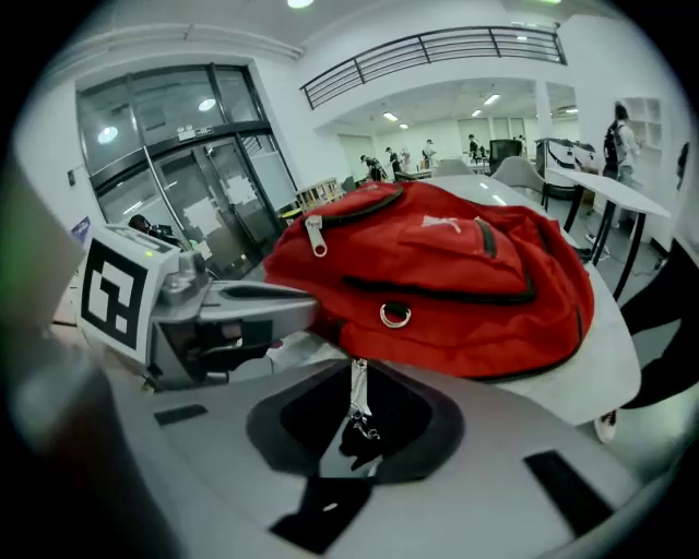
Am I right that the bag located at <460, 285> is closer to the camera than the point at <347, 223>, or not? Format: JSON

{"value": true}

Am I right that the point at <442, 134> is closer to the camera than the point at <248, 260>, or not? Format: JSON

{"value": false}

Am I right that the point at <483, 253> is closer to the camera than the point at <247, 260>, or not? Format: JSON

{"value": true}

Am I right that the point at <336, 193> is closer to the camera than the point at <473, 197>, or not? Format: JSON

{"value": false}

